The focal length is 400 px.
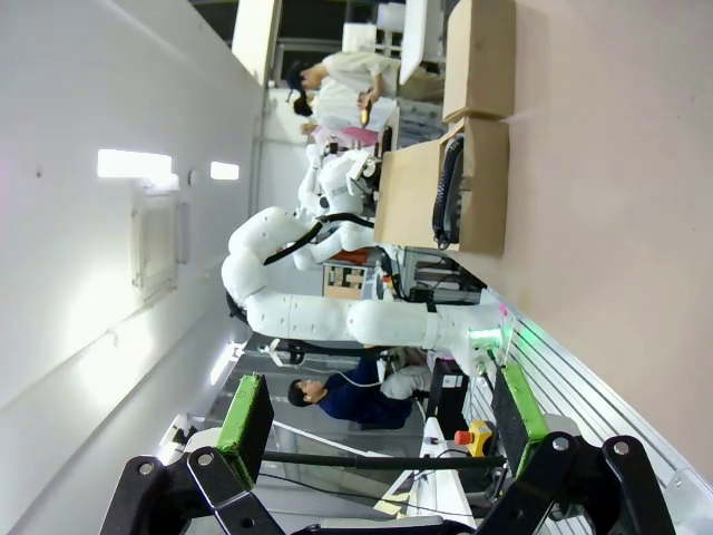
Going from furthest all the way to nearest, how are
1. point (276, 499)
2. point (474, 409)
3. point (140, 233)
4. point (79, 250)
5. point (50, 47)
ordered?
1. point (276, 499)
2. point (140, 233)
3. point (79, 250)
4. point (50, 47)
5. point (474, 409)

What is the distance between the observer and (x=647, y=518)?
0.209ft

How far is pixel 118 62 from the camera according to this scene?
2.068m

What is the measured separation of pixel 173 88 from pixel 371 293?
2.460m

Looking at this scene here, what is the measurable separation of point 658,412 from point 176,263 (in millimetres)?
3648

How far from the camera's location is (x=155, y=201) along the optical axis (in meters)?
2.906

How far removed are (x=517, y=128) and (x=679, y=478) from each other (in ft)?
1.974

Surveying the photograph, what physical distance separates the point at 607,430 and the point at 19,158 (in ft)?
7.575

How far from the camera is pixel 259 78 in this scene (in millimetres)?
5303

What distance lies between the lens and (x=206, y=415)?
13.687ft

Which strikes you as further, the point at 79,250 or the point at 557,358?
the point at 79,250

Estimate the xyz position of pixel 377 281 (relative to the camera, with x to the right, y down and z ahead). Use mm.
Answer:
(166, 40, 3288)

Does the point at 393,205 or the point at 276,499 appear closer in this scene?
the point at 393,205

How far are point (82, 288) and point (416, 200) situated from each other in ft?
6.779

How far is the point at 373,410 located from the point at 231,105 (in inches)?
148.39

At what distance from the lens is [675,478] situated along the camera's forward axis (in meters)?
0.344

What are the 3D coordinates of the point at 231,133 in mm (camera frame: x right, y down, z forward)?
(-1508, -1721, 4538)

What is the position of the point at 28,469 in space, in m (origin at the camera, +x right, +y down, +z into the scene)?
(-1.677, 0.988, 1.410)

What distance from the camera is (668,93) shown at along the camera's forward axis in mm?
273

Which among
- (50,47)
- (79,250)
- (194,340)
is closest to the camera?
(50,47)

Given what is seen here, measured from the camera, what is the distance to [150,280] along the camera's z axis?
9.640 ft

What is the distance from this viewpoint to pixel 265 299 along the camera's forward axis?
3.351ft

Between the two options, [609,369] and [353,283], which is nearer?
[609,369]
